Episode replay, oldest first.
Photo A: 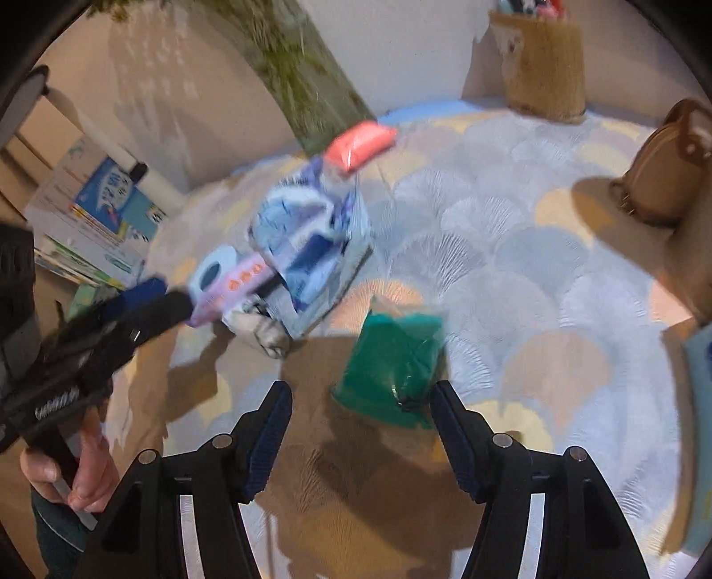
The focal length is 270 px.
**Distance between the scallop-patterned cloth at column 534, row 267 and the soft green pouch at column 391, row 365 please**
Around 9.5cm.

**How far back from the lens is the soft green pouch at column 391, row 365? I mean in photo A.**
Around 11.1cm.

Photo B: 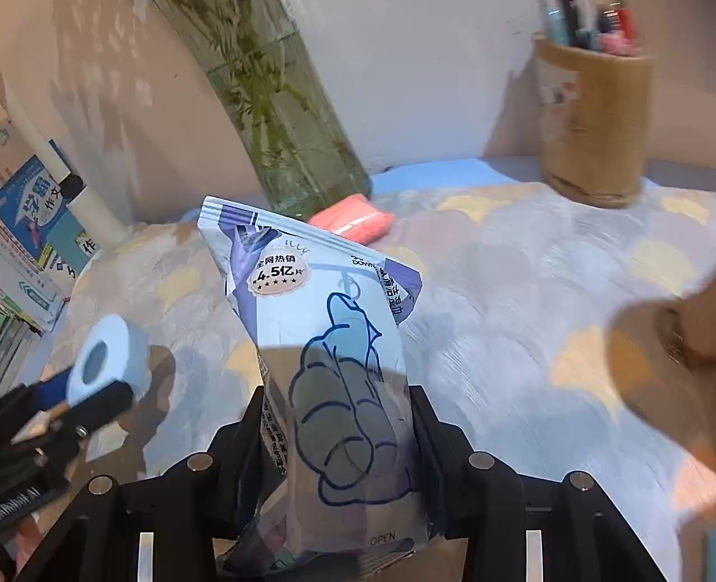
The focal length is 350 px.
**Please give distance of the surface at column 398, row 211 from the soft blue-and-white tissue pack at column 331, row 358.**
Around 19.2cm.

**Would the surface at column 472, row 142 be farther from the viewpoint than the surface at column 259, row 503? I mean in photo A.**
Yes.

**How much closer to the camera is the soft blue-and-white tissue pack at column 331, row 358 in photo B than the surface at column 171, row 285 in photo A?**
19.6cm.

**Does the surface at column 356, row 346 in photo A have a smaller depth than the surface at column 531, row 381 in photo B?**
Yes.

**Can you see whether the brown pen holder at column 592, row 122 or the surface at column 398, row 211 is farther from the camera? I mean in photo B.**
The surface at column 398, row 211.

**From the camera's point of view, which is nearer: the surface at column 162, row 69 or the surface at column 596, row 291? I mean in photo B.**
The surface at column 596, row 291.

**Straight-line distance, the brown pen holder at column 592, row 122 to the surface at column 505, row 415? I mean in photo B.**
Around 18.7cm.

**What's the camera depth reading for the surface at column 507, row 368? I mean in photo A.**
Around 11.4cm.

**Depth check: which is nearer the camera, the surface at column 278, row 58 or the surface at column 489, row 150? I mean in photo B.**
The surface at column 278, row 58.

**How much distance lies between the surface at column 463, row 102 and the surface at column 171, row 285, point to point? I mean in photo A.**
Around 41.3cm.

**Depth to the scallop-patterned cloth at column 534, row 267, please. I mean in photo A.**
Around 12.6cm.

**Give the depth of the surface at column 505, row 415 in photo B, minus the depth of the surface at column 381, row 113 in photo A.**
-13.4cm.

